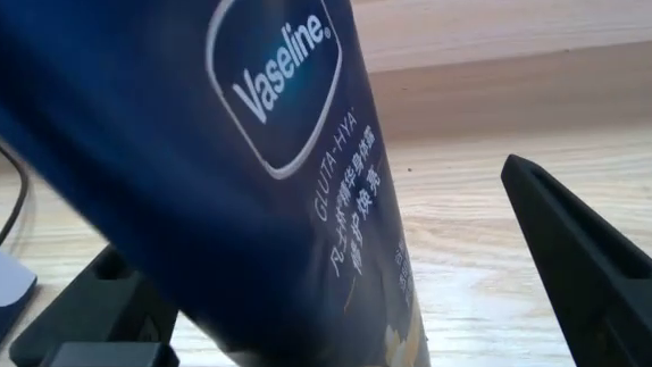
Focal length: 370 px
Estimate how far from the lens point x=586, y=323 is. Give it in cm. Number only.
8.1
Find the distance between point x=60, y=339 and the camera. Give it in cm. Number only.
6.5
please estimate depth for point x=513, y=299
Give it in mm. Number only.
196
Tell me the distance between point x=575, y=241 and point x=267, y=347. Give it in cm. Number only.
7.3
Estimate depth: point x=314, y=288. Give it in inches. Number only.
2.7
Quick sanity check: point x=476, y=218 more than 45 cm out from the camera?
nope
